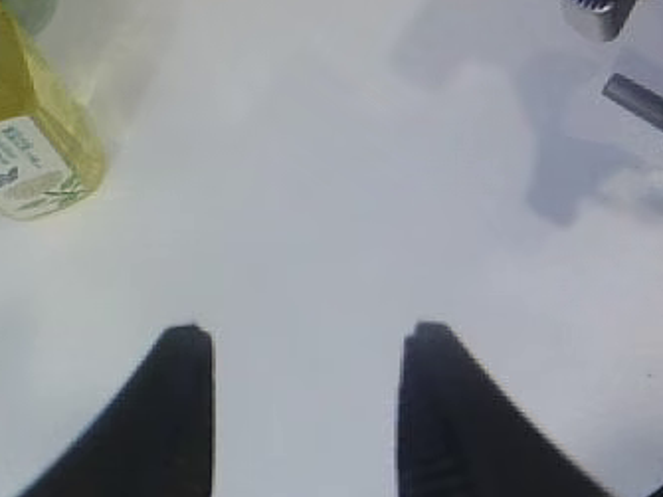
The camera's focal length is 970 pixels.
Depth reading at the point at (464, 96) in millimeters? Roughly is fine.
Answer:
507mm
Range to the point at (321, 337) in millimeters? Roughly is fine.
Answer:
482mm
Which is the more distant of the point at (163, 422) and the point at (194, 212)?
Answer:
the point at (194, 212)
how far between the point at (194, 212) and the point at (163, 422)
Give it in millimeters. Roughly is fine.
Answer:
407mm
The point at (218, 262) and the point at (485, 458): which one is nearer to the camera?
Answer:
the point at (485, 458)
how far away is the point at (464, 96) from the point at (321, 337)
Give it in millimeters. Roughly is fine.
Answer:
145mm
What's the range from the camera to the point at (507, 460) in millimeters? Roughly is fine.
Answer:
89mm
